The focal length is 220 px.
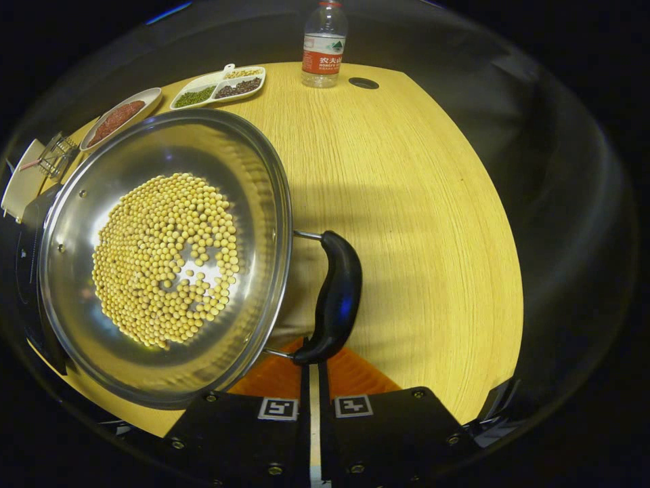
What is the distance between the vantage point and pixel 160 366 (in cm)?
11.9

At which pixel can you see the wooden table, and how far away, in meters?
(414, 202), 0.202 meters

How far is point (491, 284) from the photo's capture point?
0.18 meters

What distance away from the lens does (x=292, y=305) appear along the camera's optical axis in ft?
0.52

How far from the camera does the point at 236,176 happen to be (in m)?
0.16

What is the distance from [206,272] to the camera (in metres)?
0.16

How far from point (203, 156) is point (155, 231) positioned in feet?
0.31

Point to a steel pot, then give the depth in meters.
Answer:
[164, 257], 0.160 meters

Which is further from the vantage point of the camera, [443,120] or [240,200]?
[443,120]

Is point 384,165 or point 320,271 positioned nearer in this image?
point 320,271

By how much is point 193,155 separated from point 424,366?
0.31 m

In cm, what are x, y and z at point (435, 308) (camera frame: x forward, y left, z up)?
(16.7, -9.9, -6.4)

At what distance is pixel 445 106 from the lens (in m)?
0.40

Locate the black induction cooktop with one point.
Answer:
(27,257)

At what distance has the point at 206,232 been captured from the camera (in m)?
0.17

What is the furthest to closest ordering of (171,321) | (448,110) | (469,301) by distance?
1. (448,110)
2. (469,301)
3. (171,321)

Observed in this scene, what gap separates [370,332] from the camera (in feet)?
0.52

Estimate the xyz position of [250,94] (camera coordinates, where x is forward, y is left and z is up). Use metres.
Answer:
(0.237, 0.104, 0.255)

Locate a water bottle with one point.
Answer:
(323, 44)

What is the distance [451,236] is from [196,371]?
0.26 meters

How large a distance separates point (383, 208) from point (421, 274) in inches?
3.02
